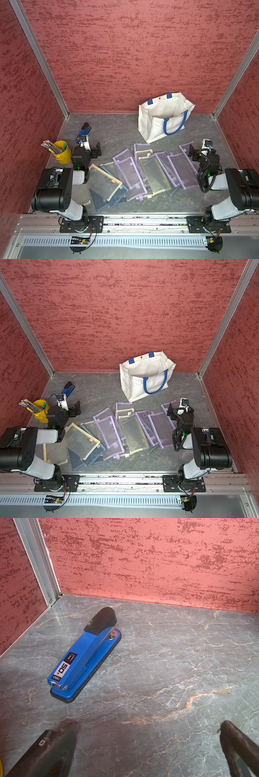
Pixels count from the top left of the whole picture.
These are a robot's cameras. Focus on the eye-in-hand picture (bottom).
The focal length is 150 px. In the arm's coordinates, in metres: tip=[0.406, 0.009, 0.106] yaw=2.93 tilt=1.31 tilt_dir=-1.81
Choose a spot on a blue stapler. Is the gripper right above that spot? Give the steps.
Blue stapler: at (86, 654)
Where the gripper would land: (140, 765)
Error right in the picture ≈ -0.085 m
Error up in the picture ≈ 0.113 m
Picture right, in the arm's axes = (cos(yaw), sin(yaw)) = (cos(2.93), sin(2.93)) = (-0.978, 0.210)
Picture up, in the arm's axes = (-sin(yaw), cos(yaw)) = (-0.210, -0.978)
Move = error right × picture right + error up × picture up = -0.085 × (-0.978, 0.210) + 0.113 × (-0.210, -0.978) = (0.059, -0.128) m
Target = tip + move = (0.406, 0.009) + (0.059, -0.128) = (0.465, -0.119) m
Distance to move = √(0.059² + (-0.128)²) = 0.141 m
Lined up (within 0.02 m)? 0.141 ≥ 0.02, so no
